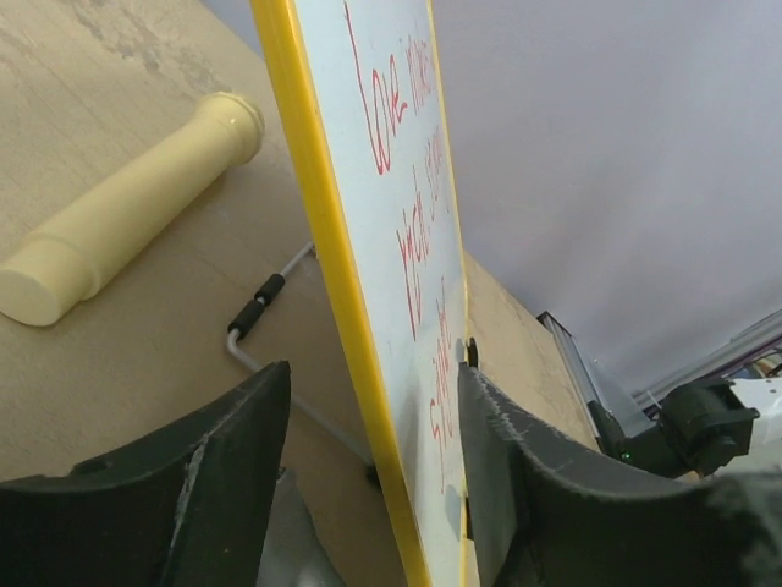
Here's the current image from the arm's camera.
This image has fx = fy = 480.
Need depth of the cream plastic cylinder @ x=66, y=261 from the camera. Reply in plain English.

From where the picture was taken, the cream plastic cylinder @ x=66, y=261 is about 16.8cm away.

